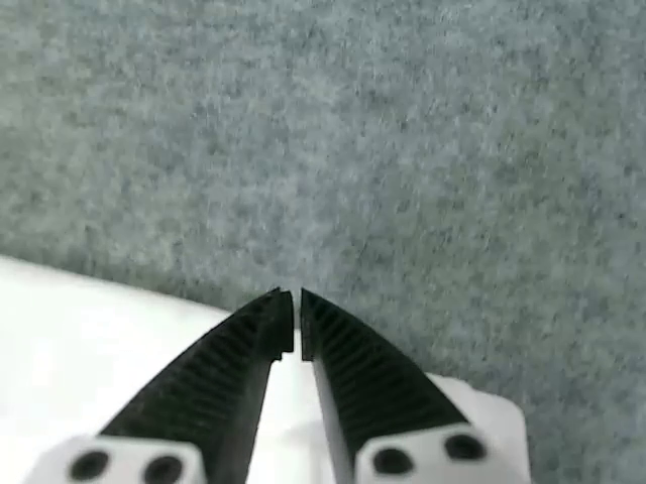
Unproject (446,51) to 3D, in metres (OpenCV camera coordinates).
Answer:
(0.045, -0.064, 0.160)

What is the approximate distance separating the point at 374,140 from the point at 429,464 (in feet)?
0.362

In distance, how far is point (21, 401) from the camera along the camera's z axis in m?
0.153

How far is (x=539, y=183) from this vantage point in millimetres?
165

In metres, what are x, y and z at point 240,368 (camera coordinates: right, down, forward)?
(-0.016, 0.029, 0.099)

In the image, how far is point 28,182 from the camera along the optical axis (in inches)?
5.92

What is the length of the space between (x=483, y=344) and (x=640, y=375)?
63 mm

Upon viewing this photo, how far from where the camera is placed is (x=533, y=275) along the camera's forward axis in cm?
16.6

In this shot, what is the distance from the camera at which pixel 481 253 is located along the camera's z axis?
164mm

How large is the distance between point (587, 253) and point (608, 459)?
0.079 meters

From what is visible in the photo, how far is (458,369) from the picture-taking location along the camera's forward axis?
0.543ft

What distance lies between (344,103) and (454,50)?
0.043 metres

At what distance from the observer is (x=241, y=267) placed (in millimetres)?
157

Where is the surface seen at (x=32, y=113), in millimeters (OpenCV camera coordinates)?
(-93, -40, 150)

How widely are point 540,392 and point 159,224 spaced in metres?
0.148

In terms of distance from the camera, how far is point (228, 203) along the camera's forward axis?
0.511 feet

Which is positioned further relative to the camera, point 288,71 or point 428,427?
point 288,71

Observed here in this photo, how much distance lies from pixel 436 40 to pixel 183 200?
10.3cm

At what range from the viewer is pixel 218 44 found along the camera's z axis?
0.504 feet

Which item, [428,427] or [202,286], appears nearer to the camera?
[428,427]

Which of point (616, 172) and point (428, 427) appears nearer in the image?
point (428, 427)
